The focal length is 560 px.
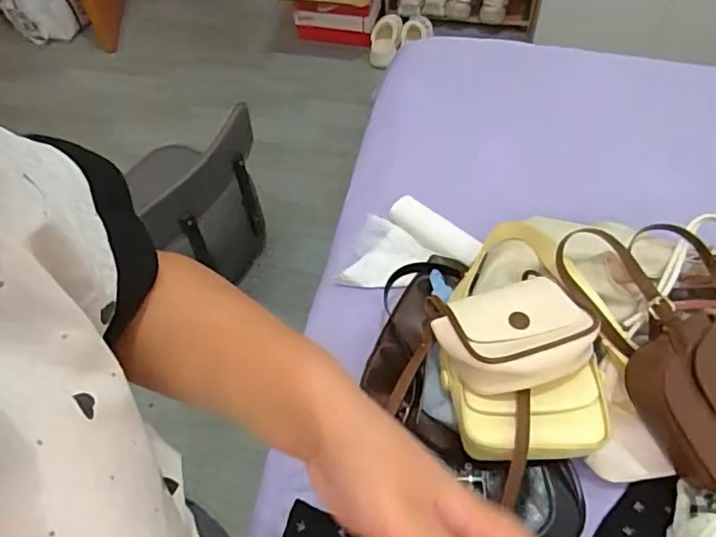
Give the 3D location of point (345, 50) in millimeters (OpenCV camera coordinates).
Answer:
(-47, -872, 2249)

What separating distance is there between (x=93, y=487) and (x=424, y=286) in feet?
2.298

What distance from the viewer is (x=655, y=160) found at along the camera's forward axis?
162.1cm

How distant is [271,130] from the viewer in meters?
2.020

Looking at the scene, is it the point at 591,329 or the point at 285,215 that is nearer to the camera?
the point at 591,329

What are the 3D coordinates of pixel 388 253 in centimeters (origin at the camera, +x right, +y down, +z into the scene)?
(5.6, -2.7, 101.6)

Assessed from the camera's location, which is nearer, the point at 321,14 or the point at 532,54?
the point at 532,54

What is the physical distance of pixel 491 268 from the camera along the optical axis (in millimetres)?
969

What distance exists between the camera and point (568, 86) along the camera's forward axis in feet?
4.889

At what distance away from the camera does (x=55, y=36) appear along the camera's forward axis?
227.9cm

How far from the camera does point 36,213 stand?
0.857 feet

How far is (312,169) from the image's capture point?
192.0 cm

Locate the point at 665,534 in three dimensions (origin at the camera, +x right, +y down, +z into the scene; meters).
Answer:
(0.418, 0.362, 0.752)

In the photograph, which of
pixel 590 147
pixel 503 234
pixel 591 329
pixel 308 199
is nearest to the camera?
pixel 591 329

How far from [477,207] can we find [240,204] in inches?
32.17

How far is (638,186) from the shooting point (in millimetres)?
1693

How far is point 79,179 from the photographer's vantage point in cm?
32.7

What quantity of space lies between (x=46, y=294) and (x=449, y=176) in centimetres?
166.5

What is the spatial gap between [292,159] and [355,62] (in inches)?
20.33

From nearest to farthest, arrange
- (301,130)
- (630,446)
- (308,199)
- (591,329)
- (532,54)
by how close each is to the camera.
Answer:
(591,329) < (630,446) < (532,54) < (308,199) < (301,130)

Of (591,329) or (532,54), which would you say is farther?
(532,54)

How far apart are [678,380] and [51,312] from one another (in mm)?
709

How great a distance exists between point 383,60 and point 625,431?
66.34 inches
